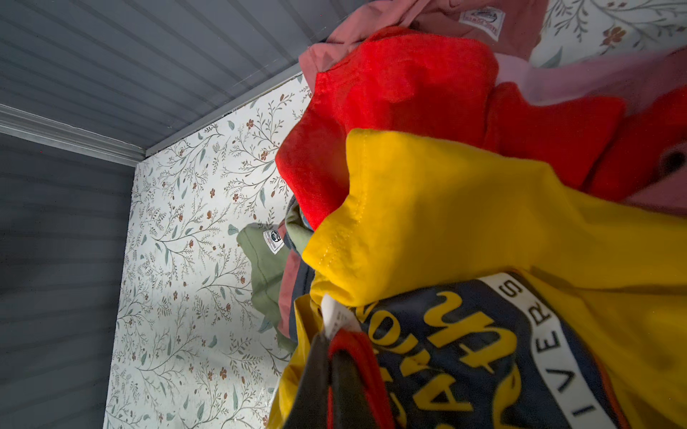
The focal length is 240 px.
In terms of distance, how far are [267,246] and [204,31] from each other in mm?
313

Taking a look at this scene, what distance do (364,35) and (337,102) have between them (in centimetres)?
10.9

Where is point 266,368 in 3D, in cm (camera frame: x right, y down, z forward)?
(-9.0, 20.8, 33.5)

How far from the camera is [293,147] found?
0.719 feet

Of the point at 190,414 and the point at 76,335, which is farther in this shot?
the point at 76,335

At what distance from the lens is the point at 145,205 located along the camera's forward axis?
62.0 centimetres

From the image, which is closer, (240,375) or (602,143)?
(602,143)

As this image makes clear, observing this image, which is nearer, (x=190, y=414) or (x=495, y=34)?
(x=495, y=34)

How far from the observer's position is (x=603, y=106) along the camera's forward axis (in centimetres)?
12.3

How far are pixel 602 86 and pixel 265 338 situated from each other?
425 mm

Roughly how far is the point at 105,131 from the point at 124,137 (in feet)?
0.133

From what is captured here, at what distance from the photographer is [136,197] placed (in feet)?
2.159

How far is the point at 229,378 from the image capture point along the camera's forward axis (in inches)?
14.61

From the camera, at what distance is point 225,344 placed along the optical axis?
0.387 m

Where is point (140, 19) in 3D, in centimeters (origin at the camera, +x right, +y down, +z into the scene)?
(-26.9, -24.9, 33.8)

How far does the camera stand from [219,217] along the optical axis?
17.41 inches

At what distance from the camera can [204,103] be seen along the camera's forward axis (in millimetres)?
522

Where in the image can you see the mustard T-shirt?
[464, 222]
